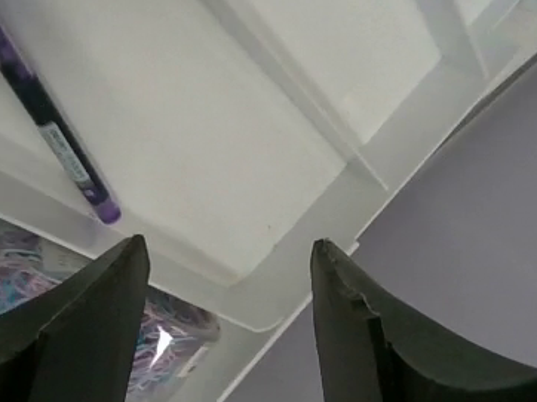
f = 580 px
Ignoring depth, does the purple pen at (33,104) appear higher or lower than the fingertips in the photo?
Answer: higher
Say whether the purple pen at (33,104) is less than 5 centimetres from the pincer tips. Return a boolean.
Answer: false
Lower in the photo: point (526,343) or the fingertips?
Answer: point (526,343)
